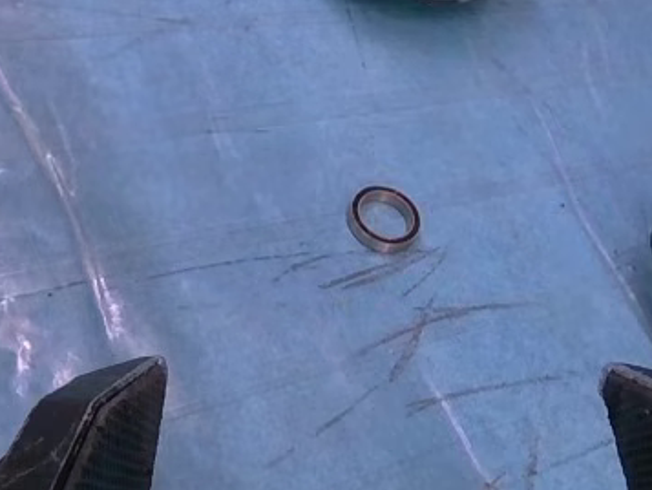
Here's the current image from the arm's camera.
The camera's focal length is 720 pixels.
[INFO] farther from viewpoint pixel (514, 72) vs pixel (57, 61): pixel (514, 72)
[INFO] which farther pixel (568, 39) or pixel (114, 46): pixel (568, 39)
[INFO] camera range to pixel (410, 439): 16.1 cm
